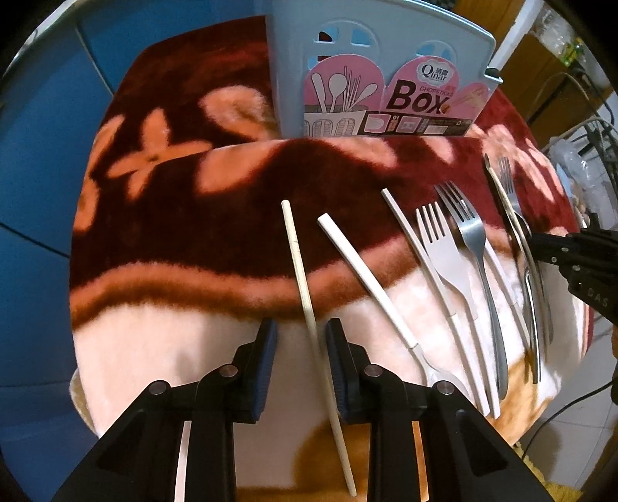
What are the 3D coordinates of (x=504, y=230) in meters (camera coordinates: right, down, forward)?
(0.163, -0.028, 0.141)

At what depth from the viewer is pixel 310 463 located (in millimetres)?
103

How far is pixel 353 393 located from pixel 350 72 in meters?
0.158

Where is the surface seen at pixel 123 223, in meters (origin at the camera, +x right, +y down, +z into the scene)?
(-0.126, -0.028, 0.130)

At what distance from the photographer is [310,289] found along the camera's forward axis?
0.127 m

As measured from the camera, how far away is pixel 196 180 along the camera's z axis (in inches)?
5.42

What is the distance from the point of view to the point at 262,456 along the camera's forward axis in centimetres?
10.3

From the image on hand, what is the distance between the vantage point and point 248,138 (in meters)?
0.169

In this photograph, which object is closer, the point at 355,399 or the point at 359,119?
the point at 355,399

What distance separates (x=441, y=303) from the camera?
0.418 ft

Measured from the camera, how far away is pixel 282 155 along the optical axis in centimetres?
14.2

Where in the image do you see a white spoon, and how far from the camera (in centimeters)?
[367, 278], 12.3 centimeters

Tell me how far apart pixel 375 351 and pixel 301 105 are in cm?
15.3

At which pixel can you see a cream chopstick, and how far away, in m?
(305,286), 0.124 m

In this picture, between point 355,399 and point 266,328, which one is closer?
point 355,399

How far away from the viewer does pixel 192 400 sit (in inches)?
2.53

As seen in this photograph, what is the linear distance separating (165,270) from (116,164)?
5.16 inches

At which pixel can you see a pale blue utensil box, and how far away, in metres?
(371, 73), 0.103 metres

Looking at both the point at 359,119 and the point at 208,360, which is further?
the point at 359,119

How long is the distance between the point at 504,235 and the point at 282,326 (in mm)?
183
